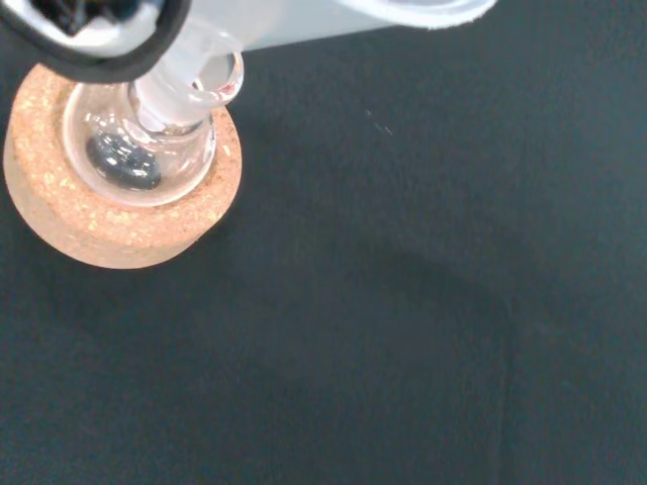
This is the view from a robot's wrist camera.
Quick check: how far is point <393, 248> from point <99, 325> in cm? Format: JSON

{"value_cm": 14.2}

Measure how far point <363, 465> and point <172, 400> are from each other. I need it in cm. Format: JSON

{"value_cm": 8.6}

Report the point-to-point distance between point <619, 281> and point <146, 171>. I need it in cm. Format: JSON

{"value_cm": 30.7}

